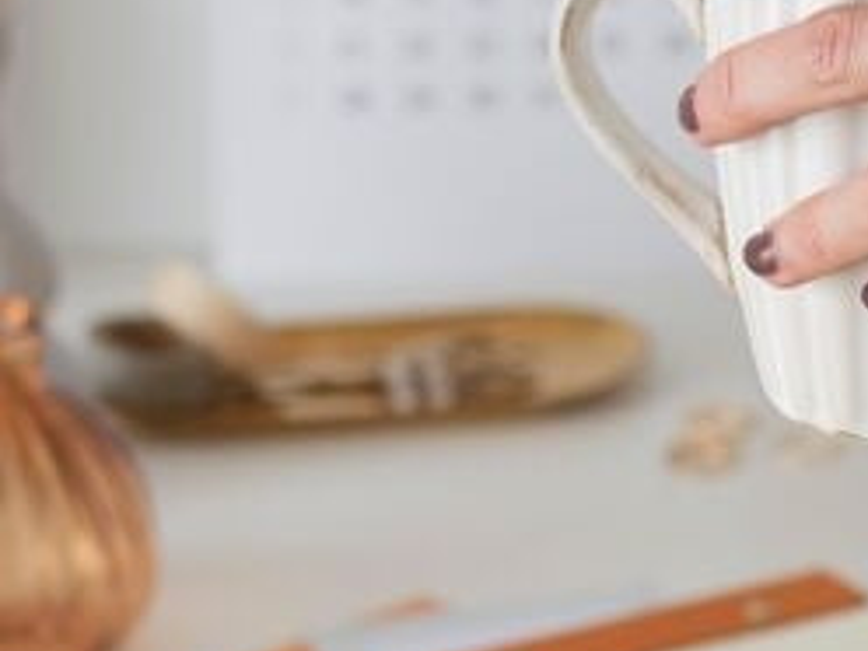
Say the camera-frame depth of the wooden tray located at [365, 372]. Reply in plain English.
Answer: The wooden tray located at [365, 372] sits about 1.68 metres away.
